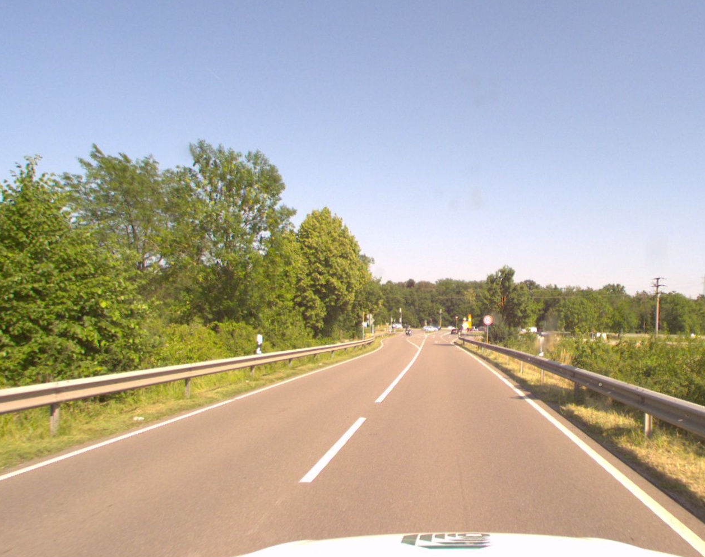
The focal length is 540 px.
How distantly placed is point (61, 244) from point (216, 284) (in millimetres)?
12321

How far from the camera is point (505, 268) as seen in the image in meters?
48.1

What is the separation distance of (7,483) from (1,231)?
7731mm

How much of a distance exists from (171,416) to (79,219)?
565 centimetres

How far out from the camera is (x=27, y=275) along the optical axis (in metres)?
11.9

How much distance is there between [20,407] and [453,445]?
18.4 feet

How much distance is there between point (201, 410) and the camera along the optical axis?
1089 cm

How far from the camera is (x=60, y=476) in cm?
622

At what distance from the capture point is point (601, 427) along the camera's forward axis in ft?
24.4

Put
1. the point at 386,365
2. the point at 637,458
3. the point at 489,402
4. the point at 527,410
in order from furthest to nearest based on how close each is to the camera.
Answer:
the point at 386,365 → the point at 489,402 → the point at 527,410 → the point at 637,458

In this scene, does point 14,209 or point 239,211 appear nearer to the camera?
point 14,209

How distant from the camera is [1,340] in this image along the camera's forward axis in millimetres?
11324

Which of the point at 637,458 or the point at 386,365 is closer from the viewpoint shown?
the point at 637,458

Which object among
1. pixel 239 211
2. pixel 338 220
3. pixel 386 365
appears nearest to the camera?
pixel 386 365

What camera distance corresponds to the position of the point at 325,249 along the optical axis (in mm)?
37677

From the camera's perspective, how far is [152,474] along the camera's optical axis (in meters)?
6.00

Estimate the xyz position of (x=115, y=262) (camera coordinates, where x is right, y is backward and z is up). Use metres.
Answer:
(-5.87, -15.10, 0.32)

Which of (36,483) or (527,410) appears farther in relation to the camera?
(527,410)

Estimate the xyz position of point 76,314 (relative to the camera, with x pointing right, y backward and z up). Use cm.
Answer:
(-581, -1284, -83)

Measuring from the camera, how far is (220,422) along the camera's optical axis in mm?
9393

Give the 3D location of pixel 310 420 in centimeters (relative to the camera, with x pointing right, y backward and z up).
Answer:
(-65, -919, -238)

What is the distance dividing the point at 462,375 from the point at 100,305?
408 inches

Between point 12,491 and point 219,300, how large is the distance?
64.8 ft
